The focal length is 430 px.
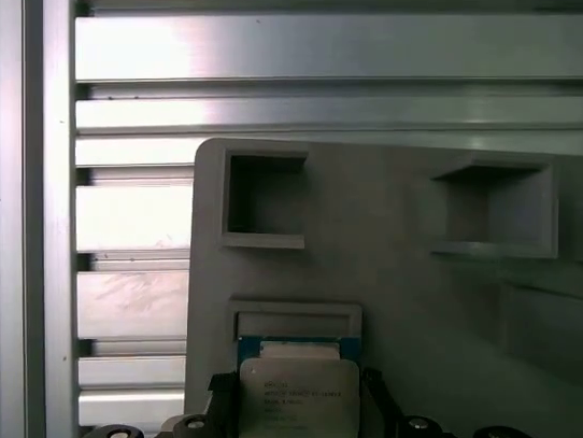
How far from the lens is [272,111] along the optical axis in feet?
0.657

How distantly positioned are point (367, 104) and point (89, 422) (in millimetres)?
196

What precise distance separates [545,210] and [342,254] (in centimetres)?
8.0

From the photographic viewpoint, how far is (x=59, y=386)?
0.624ft

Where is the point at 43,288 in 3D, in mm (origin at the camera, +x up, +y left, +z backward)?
(-33, 115, -192)

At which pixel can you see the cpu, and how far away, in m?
(297,411), 0.148 m

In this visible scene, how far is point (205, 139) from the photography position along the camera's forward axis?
198 mm

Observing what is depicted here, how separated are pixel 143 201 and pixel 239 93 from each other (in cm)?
6.8

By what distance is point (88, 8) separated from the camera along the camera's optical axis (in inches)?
7.76

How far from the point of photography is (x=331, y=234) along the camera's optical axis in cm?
19.3

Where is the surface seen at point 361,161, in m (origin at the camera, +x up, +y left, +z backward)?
(0.026, -0.032, -0.196)

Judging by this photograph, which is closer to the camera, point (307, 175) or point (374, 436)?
point (374, 436)

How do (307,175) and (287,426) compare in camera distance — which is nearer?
(287,426)

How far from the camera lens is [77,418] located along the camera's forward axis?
191mm

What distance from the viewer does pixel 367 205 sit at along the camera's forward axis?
19.5 cm

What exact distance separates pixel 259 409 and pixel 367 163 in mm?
113

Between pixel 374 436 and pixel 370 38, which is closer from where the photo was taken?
pixel 374 436

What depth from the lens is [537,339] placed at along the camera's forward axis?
17.5 centimetres

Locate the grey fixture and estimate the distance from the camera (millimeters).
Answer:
(402, 250), 195 millimeters

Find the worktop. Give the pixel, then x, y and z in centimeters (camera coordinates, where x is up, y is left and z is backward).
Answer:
(253, 45), at (8.2, 1.8, -20.0)
